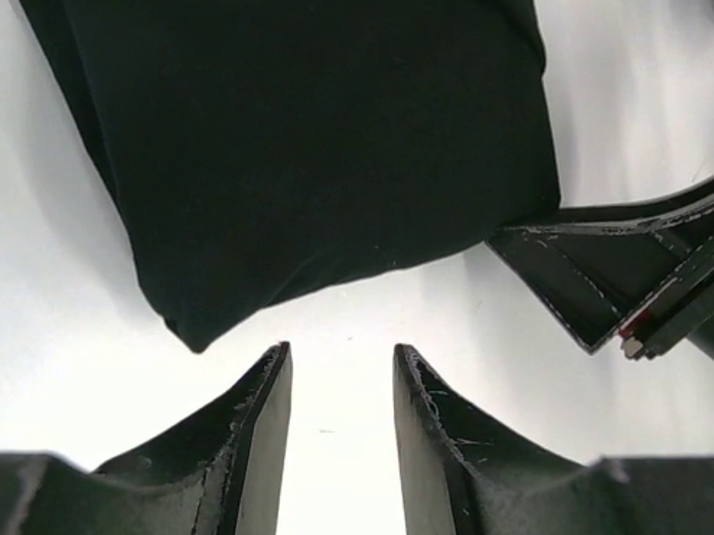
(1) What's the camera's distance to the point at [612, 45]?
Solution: about 14.7 inches
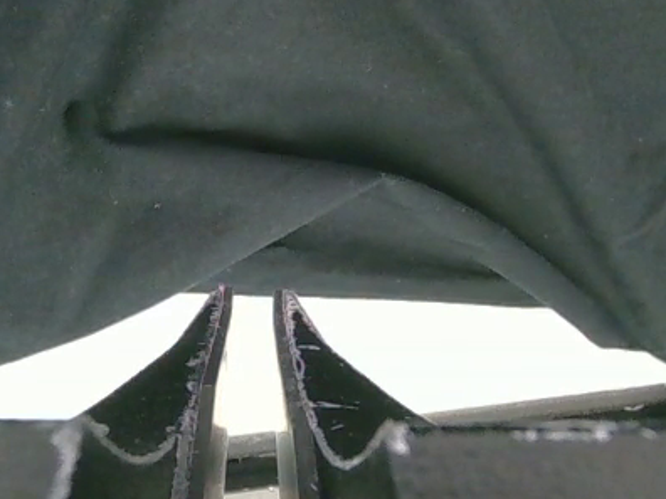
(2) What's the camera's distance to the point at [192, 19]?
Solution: about 8.7 inches
